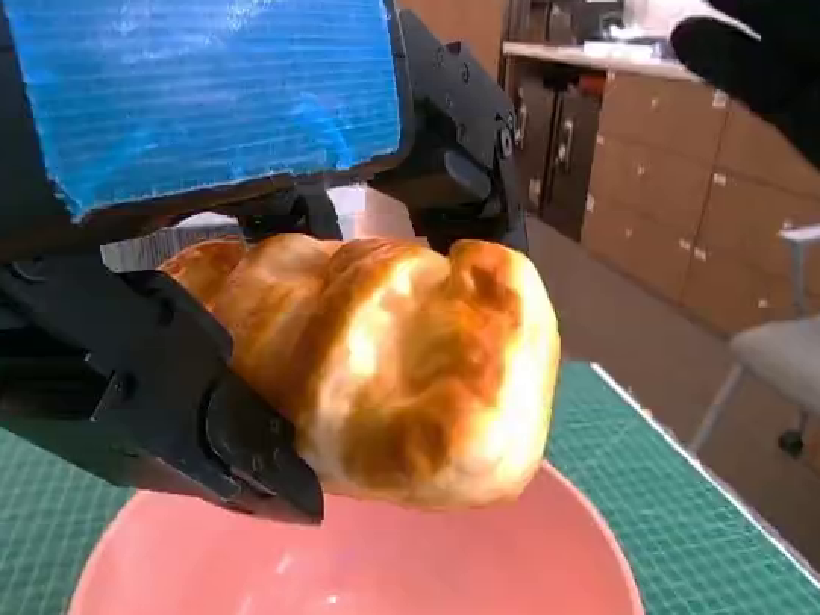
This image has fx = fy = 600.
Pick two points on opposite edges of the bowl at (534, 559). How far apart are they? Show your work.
Actual span: about 19.7 cm
Edges: (97, 546), (617, 546)
Apparent span = 617 - 97 = 520 px
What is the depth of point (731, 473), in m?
1.51
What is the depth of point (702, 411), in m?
1.72
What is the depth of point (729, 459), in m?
1.55
